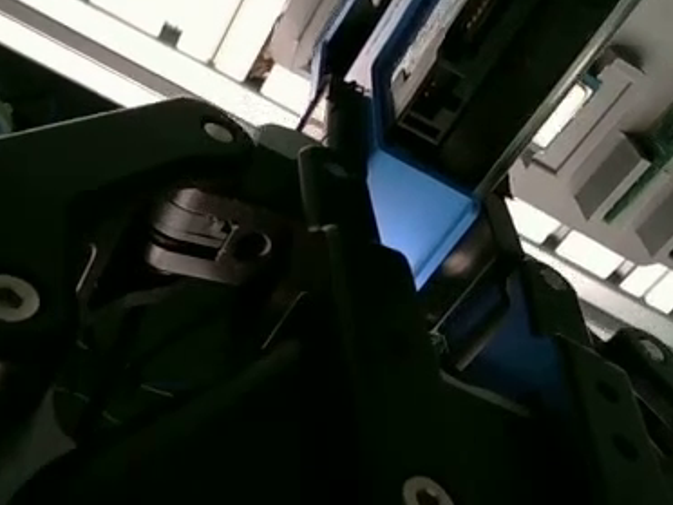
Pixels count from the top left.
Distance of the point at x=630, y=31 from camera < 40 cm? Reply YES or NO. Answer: YES
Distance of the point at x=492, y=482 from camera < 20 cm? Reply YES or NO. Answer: YES
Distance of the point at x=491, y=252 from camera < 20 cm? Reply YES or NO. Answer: YES
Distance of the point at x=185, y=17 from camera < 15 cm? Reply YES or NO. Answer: NO
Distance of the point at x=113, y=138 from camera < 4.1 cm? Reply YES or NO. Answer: NO
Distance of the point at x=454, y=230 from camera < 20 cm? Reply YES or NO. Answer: YES
